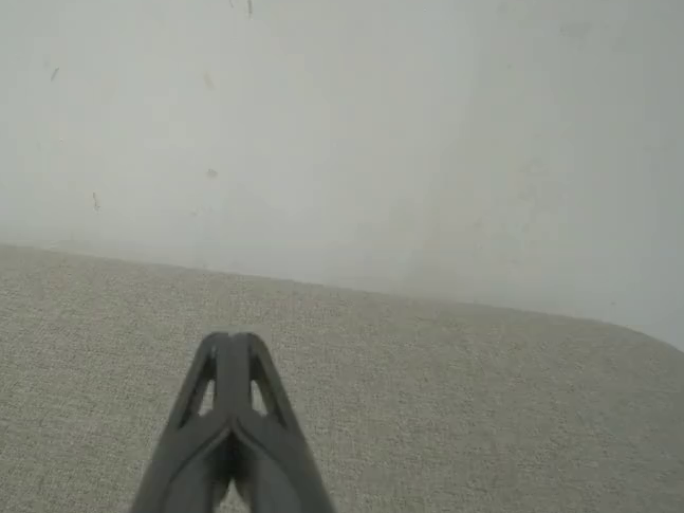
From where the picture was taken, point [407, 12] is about 45 cm away.
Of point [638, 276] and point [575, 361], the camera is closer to point [575, 361].
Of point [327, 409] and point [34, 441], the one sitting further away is point [327, 409].
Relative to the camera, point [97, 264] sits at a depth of 41 cm.
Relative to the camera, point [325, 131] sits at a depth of 50 cm.
